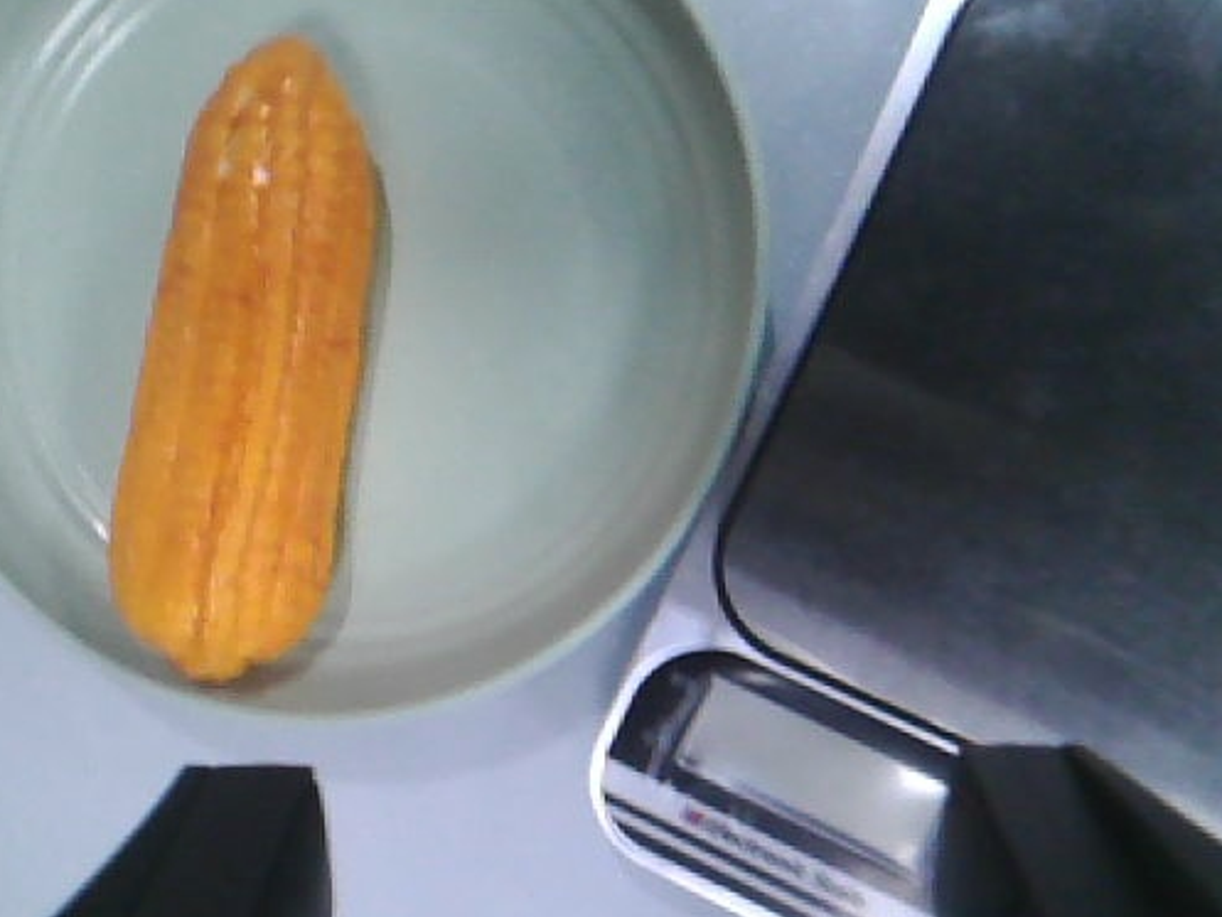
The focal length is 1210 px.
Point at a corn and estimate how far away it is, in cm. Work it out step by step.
Position in the image: (237, 443)
Opposite edges: (199, 678), (305, 43)
Apparent span = sqrt((305 - 199)^2 + (678 - 43)^2) = 644 px
Actual span: about 13.1 cm
Depth = focal length * actual span / apparent span = 1210 * 13.1 / 644 = 24.6 cm
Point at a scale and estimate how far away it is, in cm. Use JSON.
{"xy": [1063, 483], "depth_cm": 22.2}
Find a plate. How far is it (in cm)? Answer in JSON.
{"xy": [566, 310], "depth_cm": 26.7}
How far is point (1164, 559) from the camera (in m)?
0.220
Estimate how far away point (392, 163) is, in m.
0.271
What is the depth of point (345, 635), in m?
0.276
